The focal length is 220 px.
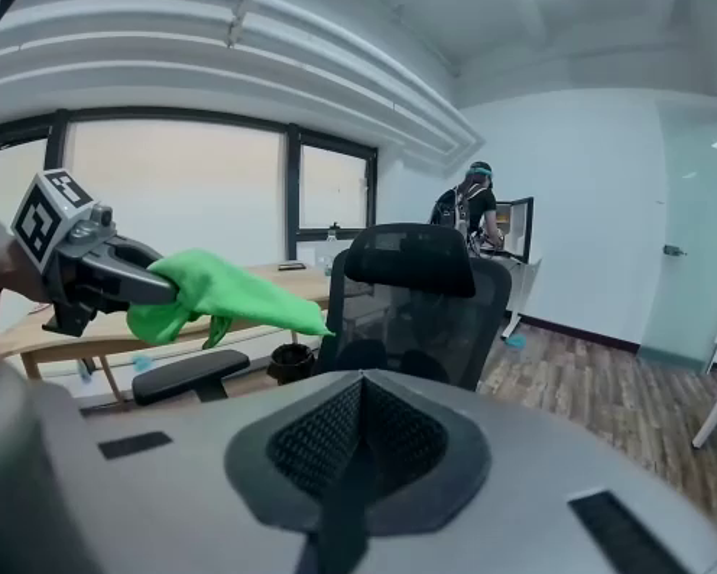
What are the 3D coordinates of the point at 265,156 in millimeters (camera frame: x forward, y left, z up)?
(1435, 726, 987)

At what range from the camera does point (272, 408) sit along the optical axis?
0.216 ft

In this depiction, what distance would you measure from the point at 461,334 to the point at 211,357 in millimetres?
569

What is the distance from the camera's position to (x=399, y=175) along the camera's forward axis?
1952 mm

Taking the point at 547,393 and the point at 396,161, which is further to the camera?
the point at 396,161

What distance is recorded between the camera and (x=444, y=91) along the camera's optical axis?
1944 millimetres

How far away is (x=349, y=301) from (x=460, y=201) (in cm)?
119.5

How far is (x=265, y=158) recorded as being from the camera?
4.715 feet

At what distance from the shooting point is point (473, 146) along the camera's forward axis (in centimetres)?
209.5

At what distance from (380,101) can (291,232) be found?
1.294 metres

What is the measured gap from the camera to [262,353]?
5.317 ft

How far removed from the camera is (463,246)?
1.515ft

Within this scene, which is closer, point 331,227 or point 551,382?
point 551,382

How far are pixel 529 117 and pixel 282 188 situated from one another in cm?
261.0

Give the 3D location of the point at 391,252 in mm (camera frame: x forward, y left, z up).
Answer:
(568, -86, 92)

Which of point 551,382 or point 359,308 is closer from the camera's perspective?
point 359,308

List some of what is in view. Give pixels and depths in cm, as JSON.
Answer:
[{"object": "armrest", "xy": [184, 376], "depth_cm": 33.8}]

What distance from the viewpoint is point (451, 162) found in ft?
7.721
